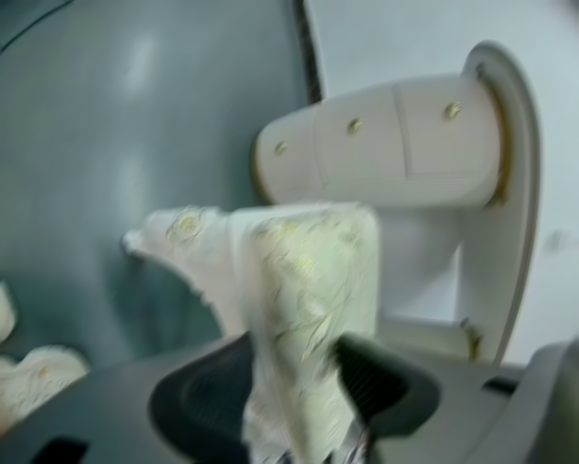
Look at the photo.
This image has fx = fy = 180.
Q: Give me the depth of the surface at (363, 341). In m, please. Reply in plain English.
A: The surface at (363, 341) appears at a camera distance of 0.072 m.
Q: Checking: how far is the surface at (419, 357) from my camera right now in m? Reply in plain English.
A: The picture puts the surface at (419, 357) at a depth of 0.049 m.
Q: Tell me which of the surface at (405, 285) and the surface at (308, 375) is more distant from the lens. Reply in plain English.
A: Out of the surface at (405, 285) and the surface at (308, 375), the one further from the camera is the surface at (405, 285).
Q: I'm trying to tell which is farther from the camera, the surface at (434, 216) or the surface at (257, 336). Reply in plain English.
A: In this photo, of the surface at (434, 216) and the surface at (257, 336), the more distant one is the surface at (434, 216).
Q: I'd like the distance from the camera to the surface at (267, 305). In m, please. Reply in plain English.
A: The distance from the camera to the surface at (267, 305) is 0.075 m.
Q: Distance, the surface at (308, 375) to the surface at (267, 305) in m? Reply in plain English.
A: The estimated distance from the surface at (267, 305) to the surface at (308, 375) is 0.048 m.
